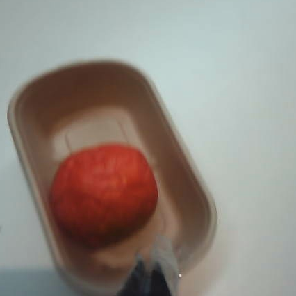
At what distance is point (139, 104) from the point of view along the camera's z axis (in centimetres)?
27.7

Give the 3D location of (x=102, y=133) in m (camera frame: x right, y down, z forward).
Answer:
(-0.040, -0.013, 0.286)

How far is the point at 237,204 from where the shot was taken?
0.884ft

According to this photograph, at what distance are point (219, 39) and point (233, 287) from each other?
25.1cm

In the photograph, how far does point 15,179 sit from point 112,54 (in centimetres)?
15.0

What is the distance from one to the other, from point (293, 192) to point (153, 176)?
0.143 meters

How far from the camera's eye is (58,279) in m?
0.241

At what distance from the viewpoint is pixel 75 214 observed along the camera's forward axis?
0.198 metres

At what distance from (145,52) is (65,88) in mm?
100

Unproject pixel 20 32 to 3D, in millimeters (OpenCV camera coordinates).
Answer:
(-125, -114, 327)

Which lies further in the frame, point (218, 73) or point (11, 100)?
point (218, 73)

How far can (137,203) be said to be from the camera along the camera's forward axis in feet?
0.657

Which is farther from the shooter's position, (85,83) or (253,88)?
(253,88)

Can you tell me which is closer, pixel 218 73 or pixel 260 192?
pixel 260 192

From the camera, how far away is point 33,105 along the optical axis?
0.259 m

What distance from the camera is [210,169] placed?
0.281m

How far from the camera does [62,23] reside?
13.22 inches
